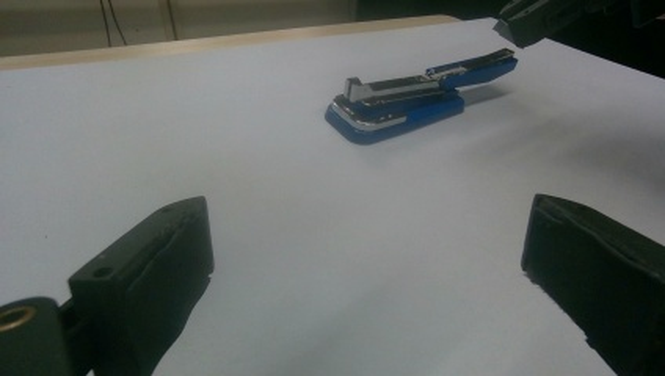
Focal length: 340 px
1. Looking at this photo, what's the depth of the stapler located at [416, 97], in centimeters? Roughly is fine.
29
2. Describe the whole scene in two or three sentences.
A white tabletop with a light wood-coloured edge fills most of the view, and a worn blue stapler rests toward its far side. Two dark gripper fingers reach in from the lower left and lower right, and part of another dark object shows at the top right. Behind the table is a dim beige background with thin dark cables at the left.
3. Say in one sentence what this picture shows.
A blue and metallic stapler lies on a white tabletop, seen between the two dark fingers of a gripper.
4. Which one is more distant from the lens: the point at [497, 315] or the point at [317, 80]?
point at [317, 80]
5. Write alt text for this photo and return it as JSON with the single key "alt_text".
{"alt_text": "Blue stapler on a white table, viewed from between two dark gripper fingers"}
